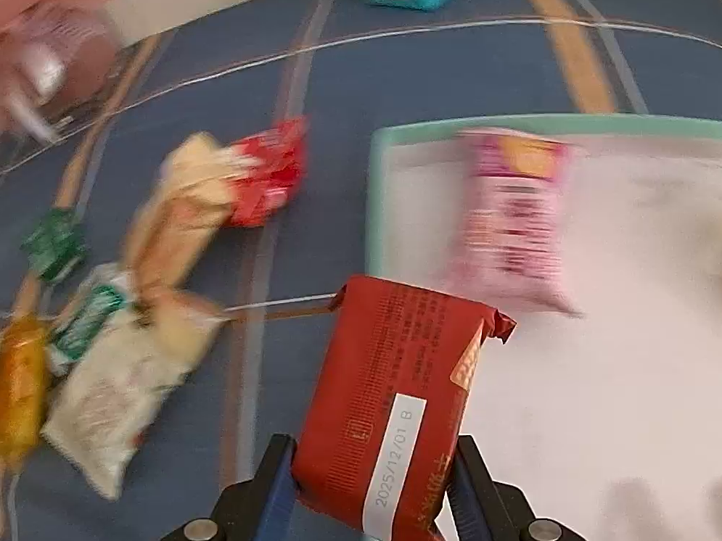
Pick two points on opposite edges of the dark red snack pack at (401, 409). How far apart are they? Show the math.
True span ≈ 6.5 cm
Edges: (372, 538), (430, 289)
Apparent span = √((430 − 372)² + (538 − 289)²) = 256 px
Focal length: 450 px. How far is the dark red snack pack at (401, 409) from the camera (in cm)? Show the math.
Distance = focal length × true span ÷ apparent span = 450 × 6.5 ÷ 256 = 11.4 cm
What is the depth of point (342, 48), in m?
0.297
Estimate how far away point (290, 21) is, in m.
0.338
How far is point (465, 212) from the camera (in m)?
0.187
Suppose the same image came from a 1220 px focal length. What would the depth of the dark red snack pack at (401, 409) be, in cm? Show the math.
Distance = focal length × true span ÷ apparent span = 1220 × 6.5 ÷ 256 = 31.0 cm
